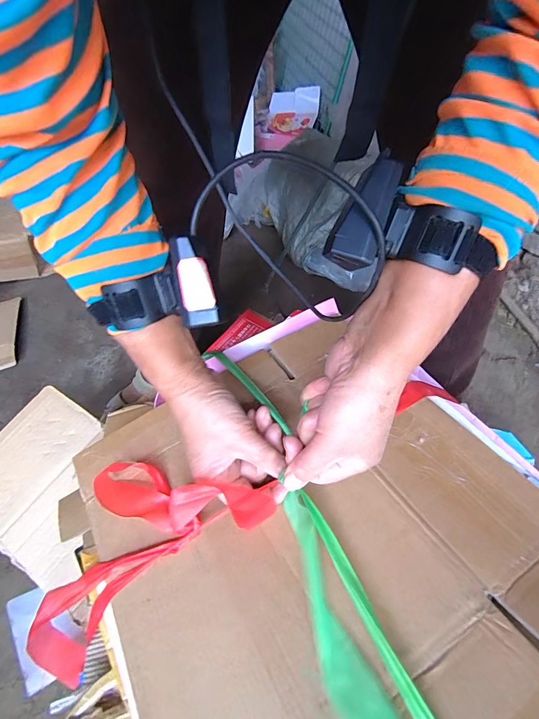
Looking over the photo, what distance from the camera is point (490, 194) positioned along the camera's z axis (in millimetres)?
207

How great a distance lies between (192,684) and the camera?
242 millimetres

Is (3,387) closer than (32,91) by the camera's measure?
No

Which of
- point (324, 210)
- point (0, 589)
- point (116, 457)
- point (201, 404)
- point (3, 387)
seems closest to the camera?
point (201, 404)

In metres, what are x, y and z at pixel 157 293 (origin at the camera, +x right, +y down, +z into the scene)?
(-0.087, -0.051, 0.276)

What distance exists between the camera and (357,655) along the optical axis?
0.758ft

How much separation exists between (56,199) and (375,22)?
0.278 m

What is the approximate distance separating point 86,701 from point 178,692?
11.2cm

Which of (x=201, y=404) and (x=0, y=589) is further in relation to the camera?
(x=0, y=589)

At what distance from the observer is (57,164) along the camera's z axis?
22.8 centimetres

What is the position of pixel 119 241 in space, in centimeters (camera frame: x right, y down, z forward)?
(-11.1, -8.7, 26.1)

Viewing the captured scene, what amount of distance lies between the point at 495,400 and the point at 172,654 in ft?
2.379

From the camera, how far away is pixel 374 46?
0.287m

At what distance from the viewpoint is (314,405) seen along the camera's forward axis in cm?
28.1

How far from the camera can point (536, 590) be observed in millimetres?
242

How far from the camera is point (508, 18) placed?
190mm

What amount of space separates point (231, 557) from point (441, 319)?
0.241 meters

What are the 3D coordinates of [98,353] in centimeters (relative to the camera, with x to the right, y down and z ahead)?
(-41.5, -1.5, 85.5)

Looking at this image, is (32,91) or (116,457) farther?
(116,457)

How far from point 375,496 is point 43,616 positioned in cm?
33.1

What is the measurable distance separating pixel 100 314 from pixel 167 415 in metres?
0.149

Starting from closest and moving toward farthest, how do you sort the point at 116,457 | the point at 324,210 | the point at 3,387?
the point at 116,457, the point at 3,387, the point at 324,210

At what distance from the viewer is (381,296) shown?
247mm
